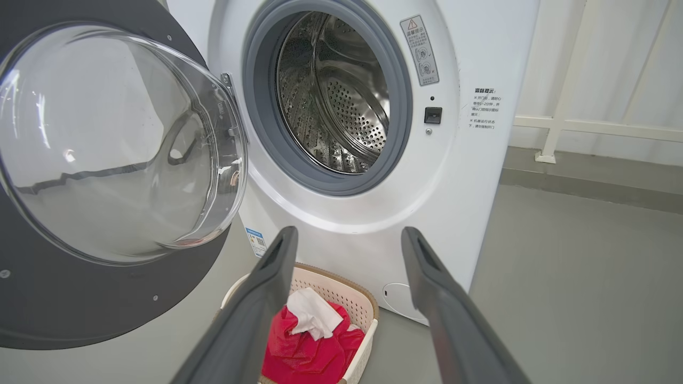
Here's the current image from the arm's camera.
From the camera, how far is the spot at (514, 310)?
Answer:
The spot at (514, 310) lies at roughly 23.8 inches from the camera.
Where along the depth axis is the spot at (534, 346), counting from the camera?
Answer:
The spot at (534, 346) has a depth from the camera of 20.9 inches.
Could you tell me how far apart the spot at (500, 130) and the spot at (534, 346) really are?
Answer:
Between the spot at (500, 130) and the spot at (534, 346), the distance is 19.2 inches.
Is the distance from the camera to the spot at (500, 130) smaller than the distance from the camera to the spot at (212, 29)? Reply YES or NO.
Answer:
YES
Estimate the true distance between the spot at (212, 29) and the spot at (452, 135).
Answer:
The Euclidean distance from the spot at (212, 29) to the spot at (452, 135) measures 17.6 inches.
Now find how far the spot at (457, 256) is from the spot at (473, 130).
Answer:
The distance of the spot at (473, 130) from the spot at (457, 256) is about 8.2 inches.
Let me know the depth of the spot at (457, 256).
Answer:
The z-distance from the camera to the spot at (457, 256) is 17.1 inches.
